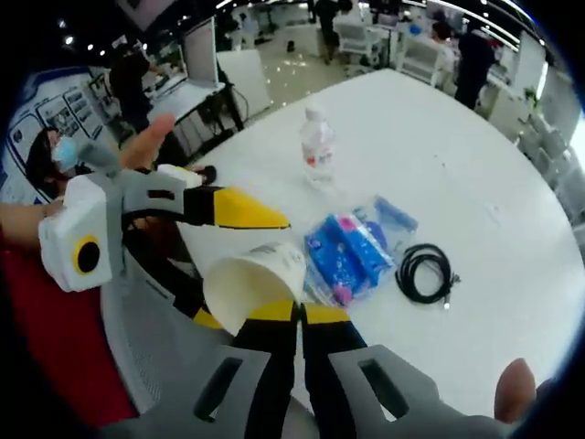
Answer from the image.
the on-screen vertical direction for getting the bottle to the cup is down
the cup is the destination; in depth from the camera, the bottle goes closer
